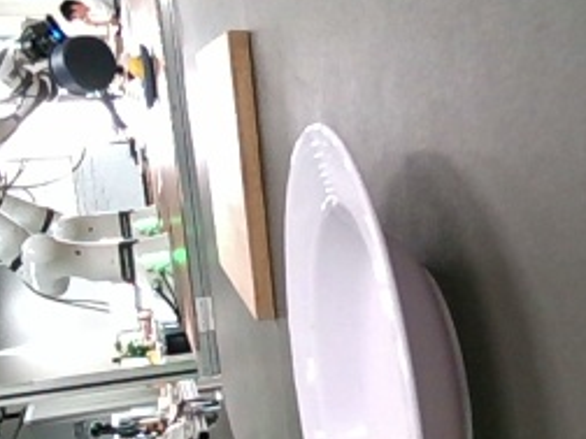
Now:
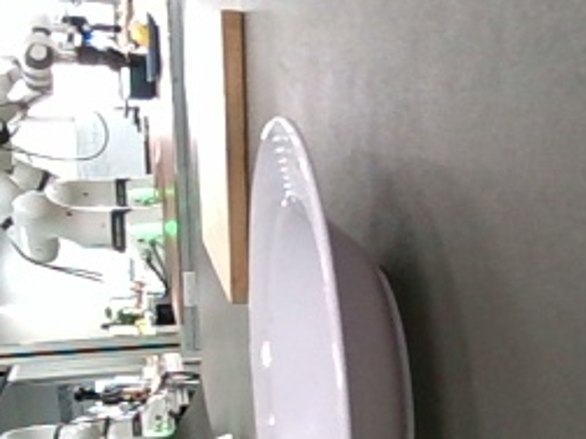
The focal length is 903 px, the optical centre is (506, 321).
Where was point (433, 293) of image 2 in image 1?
[485, 283]
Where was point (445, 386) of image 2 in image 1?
[504, 373]
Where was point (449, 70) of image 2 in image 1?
[489, 62]
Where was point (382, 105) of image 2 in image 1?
[415, 105]
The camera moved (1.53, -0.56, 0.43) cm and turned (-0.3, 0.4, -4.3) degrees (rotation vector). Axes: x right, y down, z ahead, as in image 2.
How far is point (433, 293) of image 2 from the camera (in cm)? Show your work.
In image 1: (485, 283)
Lens distortion: small
Without the rotation = (485, 283) rotated by (0.3, -0.4, 4.3) degrees = (482, 277)
Parallax in x = 482 − 433 = 49 px
Pixels from centre = 482 − 506 = -24 px
Depth = (focal length × move right − pixels from centre × move ahead) / parallax = (903 × 1.53 − (-24) × 0.43) / 49 = (1381.59 − (-10.32)) / 49 = 1391.91 / 49 = 28.4 cm
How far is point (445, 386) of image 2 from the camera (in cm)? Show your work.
In image 1: (504, 373)
Lens distortion: small
Without the rotation = (504, 373) rotated by (0.3, -0.4, 4.3) degrees = (494, 368)
Parallax in x = 494 − 445 = 49 px
Pixels from centre = 494 − 506 = -12 px
Depth = (focal length × move right − pixels from centre × move ahead) / parallax = (903 × 1.53 − (-12) × 0.43) / 49 = (1381.59 − (-5.16)) / 49 = 1386.75 / 49 = 28.3 cm
